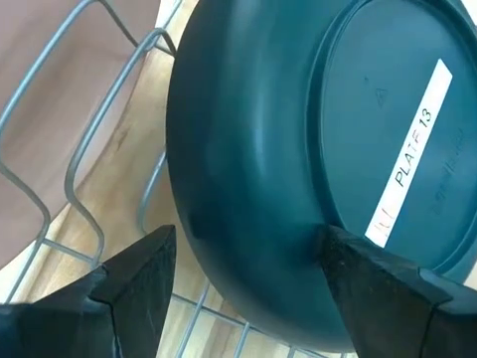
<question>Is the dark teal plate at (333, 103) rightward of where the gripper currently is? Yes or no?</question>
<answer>yes</answer>
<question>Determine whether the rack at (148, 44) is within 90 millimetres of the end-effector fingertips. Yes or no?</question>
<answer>no</answer>
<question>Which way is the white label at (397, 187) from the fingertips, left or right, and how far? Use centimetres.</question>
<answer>6.0 centimetres right</answer>
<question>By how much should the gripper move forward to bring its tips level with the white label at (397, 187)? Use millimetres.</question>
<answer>22 millimetres</answer>
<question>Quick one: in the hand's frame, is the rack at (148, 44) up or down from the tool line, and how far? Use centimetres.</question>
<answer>6.6 centimetres up</answer>
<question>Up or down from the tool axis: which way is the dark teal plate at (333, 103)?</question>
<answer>up</answer>
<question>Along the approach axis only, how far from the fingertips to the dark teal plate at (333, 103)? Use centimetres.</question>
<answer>1.7 centimetres</answer>
